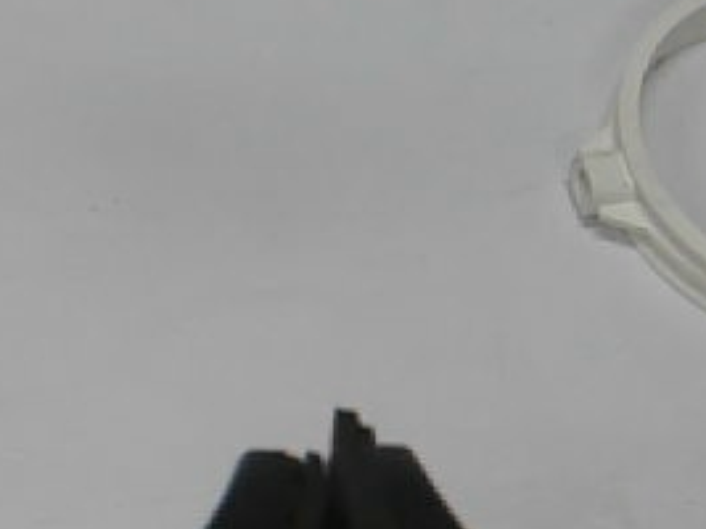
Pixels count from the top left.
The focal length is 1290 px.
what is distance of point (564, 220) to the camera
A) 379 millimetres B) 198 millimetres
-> A) 379 millimetres
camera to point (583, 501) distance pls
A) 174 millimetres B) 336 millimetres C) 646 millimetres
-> B) 336 millimetres
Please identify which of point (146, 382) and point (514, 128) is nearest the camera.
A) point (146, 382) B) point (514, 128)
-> A) point (146, 382)
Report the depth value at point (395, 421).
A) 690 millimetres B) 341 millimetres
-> B) 341 millimetres
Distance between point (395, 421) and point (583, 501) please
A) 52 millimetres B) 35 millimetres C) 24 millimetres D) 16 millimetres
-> A) 52 millimetres
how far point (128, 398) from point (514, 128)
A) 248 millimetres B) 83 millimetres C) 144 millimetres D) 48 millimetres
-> C) 144 millimetres
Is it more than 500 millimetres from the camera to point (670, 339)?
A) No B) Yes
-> A) No
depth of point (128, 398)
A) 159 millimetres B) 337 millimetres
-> B) 337 millimetres
